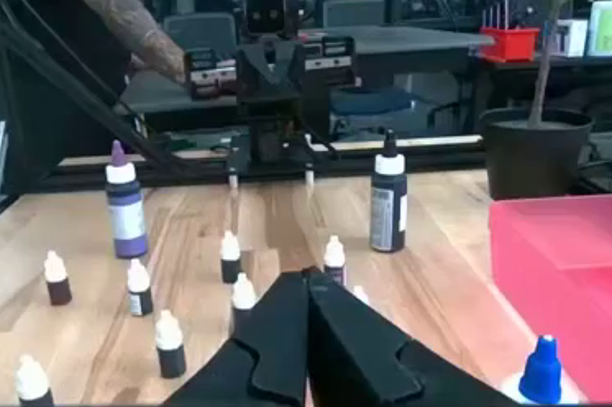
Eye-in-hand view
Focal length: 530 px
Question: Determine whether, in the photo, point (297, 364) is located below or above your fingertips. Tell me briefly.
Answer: Point (297, 364) appears below the fingertips in the photo.

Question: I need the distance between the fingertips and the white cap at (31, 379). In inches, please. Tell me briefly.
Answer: Roughly 10.9 inches.

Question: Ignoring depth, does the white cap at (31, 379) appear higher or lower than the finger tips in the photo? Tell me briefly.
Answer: The white cap at (31, 379) is lower in the photo.

